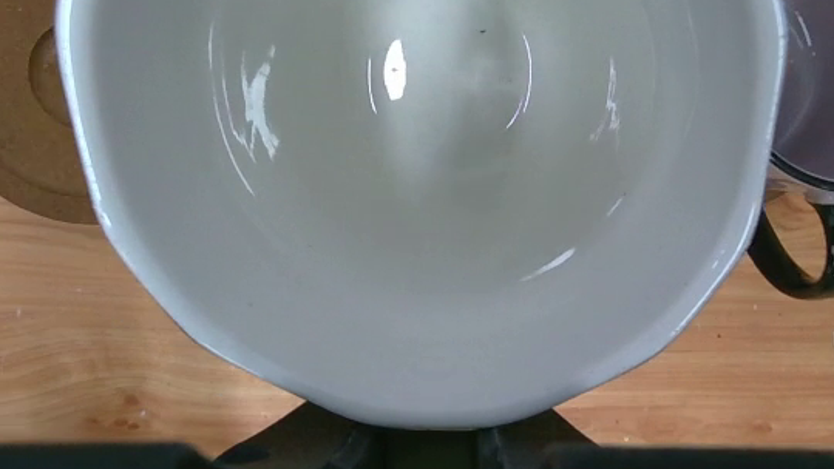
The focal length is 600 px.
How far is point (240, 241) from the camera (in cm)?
9.3
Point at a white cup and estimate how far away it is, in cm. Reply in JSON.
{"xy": [427, 155], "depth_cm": 11.5}
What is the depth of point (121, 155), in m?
0.080
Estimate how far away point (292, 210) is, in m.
0.102
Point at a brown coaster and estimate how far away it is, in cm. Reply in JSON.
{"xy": [28, 162], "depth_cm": 22.2}
